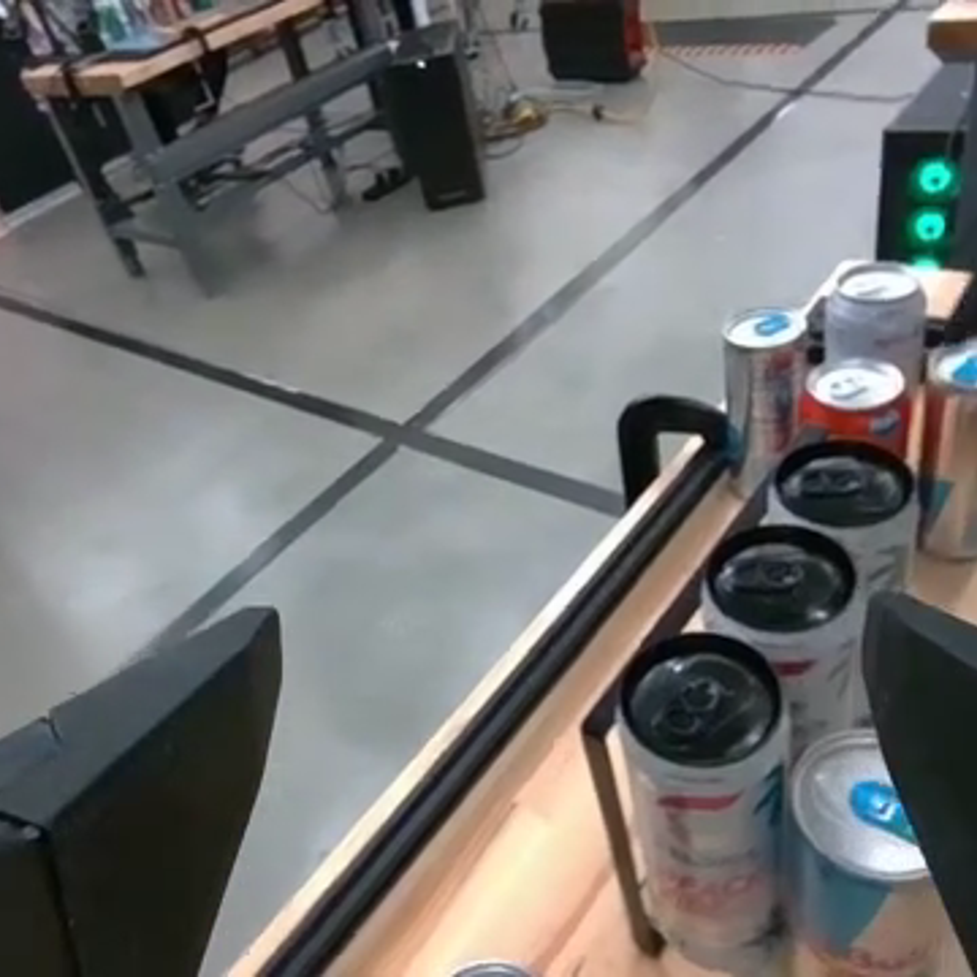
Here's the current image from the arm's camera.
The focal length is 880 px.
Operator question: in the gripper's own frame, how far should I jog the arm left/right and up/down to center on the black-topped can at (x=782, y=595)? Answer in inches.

Move 4 inches to the right and 4 inches down.

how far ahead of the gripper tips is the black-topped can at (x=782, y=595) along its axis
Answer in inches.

Still 8 inches.

